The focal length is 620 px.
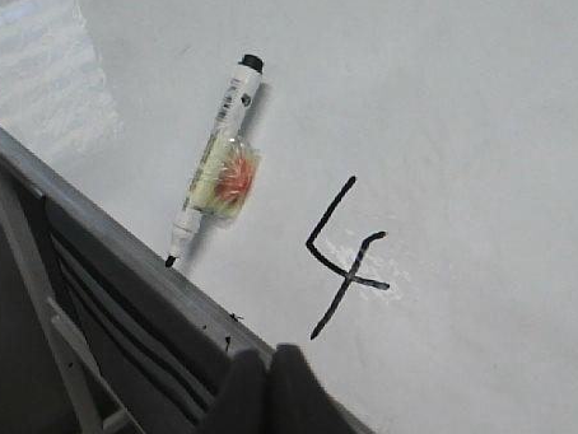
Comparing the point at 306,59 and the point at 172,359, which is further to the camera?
the point at 172,359

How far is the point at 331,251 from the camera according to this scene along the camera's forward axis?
31.6cm

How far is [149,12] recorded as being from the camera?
464mm

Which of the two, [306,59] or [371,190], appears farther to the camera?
[306,59]

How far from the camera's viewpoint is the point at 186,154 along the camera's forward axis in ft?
1.319

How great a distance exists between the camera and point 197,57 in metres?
0.417

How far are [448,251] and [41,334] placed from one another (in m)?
0.953

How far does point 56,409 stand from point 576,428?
1.116 metres

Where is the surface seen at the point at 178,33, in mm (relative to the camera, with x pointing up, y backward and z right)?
(128, -437, -77)

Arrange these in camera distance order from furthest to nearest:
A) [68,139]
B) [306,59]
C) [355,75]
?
1. [68,139]
2. [306,59]
3. [355,75]

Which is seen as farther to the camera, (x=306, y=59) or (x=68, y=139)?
(x=68, y=139)

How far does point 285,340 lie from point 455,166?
0.121 meters

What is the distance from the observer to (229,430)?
8.2 cm

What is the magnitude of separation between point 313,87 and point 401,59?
54mm

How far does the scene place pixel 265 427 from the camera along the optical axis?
0.088 m

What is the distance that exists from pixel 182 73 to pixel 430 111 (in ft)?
0.631

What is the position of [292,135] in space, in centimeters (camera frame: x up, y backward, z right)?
(4.6, -35.1, 0.2)

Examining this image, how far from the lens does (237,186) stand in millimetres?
356

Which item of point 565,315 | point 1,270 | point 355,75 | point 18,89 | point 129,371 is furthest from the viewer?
point 1,270

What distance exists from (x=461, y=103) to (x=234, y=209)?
13.9cm

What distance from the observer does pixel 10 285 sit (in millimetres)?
989

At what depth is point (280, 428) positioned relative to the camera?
0.088 m

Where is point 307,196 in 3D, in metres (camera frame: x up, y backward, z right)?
(0.011, -0.334, 0.010)
